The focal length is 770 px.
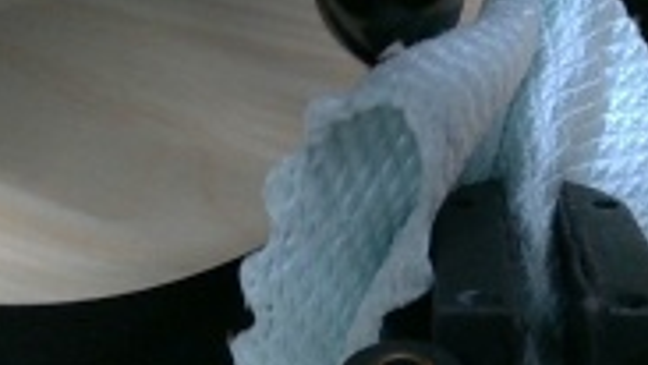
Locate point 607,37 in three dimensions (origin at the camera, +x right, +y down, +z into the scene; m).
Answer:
(0.044, -0.023, 0.114)

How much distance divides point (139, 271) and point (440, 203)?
93 mm

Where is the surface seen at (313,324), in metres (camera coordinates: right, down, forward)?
(-0.001, 0.019, 0.107)

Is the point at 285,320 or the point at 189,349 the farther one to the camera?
the point at 189,349

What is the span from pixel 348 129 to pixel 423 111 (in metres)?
0.011

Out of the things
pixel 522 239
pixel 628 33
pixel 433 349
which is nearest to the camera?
pixel 433 349

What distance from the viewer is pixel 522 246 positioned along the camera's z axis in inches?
3.64

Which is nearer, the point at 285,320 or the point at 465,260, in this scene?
the point at 465,260

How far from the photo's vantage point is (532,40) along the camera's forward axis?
11.0cm

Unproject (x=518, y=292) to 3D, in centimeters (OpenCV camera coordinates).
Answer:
(2.0, 1.2, 7.8)

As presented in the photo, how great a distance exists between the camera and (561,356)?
0.082 meters

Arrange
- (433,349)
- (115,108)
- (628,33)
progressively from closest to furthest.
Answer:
1. (433,349)
2. (628,33)
3. (115,108)

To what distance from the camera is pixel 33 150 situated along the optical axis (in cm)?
20.1

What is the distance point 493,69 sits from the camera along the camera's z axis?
101 millimetres

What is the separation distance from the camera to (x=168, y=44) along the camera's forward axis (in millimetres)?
216

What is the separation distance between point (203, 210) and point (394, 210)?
0.273ft

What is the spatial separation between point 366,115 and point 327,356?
3.3 cm

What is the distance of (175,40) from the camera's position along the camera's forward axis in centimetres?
21.6

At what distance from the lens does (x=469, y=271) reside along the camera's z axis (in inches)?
3.13

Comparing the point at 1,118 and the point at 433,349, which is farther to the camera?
the point at 1,118

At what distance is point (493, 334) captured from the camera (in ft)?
0.236

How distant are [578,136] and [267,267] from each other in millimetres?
48

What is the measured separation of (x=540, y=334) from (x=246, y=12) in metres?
0.155
